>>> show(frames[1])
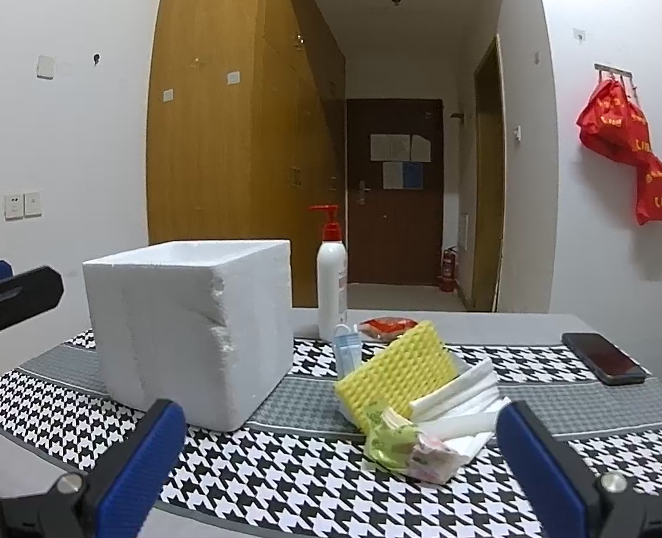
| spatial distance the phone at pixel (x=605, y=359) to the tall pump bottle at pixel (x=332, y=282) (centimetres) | 41.1 |
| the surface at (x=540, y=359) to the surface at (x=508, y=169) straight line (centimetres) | 178.9 |
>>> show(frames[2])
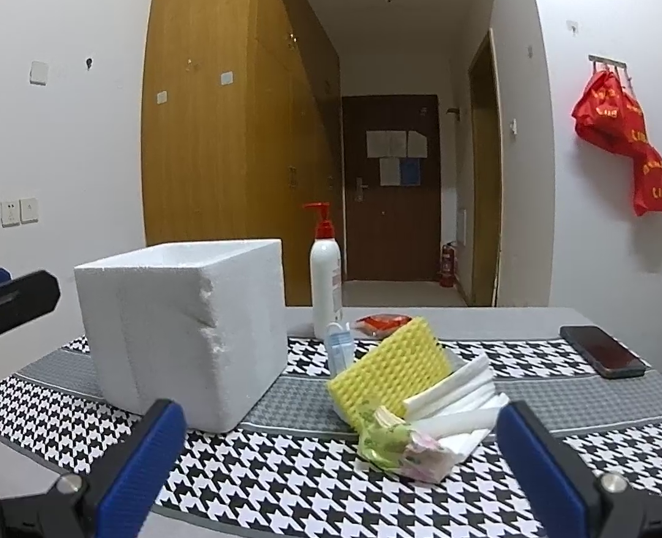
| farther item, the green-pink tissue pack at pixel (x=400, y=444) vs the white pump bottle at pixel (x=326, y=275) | white pump bottle |
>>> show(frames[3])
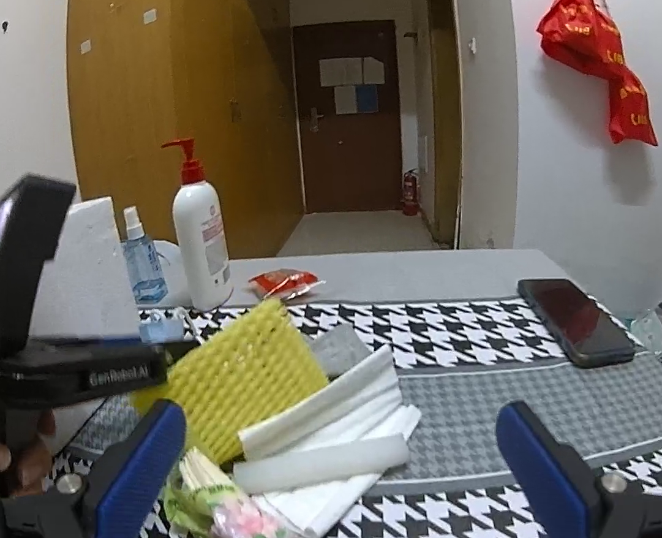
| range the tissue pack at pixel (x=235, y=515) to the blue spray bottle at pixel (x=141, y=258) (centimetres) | 39.0 |
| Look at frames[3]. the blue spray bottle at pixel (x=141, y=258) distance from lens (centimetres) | 44.9 |
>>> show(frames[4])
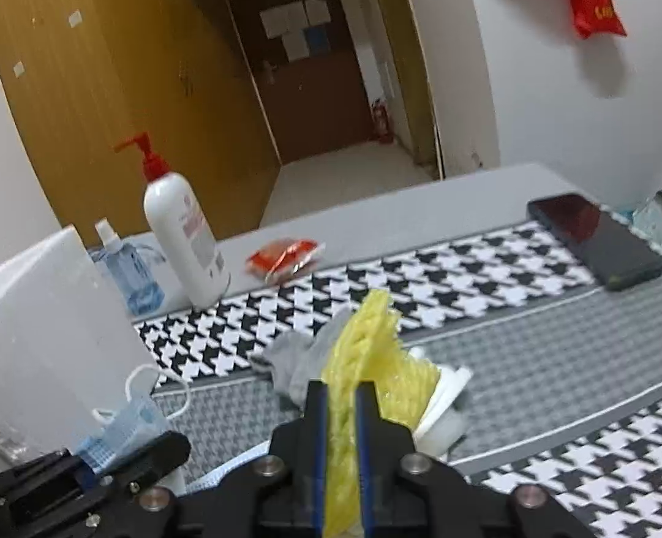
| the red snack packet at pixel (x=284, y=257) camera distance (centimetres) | 39.0 |
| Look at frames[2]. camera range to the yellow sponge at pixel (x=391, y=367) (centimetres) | 32.4 |
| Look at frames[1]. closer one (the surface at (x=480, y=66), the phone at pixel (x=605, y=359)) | phone at pixel (x=605, y=359) |
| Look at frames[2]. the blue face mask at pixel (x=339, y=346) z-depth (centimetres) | 33.6 |
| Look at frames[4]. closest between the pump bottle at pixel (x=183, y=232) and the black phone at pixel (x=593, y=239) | black phone |
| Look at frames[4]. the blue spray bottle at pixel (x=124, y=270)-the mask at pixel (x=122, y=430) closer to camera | mask |
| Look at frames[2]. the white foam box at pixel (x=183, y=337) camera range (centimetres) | 30.0 |
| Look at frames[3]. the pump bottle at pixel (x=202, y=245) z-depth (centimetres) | 39.9 |
